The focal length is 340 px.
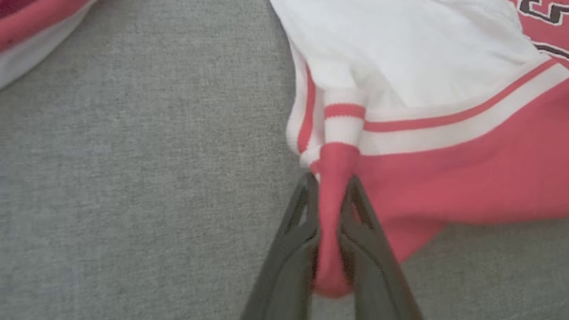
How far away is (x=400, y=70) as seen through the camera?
5.60 inches

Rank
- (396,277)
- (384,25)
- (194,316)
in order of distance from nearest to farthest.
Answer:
1. (396,277)
2. (194,316)
3. (384,25)

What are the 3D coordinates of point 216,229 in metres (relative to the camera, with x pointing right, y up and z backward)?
(-0.024, -0.025, -0.128)

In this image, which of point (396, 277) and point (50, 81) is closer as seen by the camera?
point (396, 277)

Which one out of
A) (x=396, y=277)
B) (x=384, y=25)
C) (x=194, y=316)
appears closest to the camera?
(x=396, y=277)

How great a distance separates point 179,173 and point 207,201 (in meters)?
0.015

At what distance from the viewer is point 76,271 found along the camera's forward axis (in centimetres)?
12.0

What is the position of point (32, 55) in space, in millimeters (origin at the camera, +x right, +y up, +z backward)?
(-95, 40, -136)

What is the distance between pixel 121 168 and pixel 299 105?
70mm

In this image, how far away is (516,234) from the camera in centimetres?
14.3

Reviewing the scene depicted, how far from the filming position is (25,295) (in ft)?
0.382

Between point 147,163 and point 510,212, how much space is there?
0.489 feet

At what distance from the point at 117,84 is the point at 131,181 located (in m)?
0.041

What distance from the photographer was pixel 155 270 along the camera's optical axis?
12.3 centimetres

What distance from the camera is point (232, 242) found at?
127mm

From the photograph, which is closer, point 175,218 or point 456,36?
point 175,218

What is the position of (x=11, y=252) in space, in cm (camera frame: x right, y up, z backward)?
(-9.0, -3.1, -12.0)

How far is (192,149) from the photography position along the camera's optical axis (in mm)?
136

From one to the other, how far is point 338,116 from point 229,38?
7.6 cm

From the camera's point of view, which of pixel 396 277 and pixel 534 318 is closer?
pixel 396 277

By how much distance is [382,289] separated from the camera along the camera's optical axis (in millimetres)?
66

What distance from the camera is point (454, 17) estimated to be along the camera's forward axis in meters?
0.161

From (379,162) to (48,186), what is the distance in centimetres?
11.8
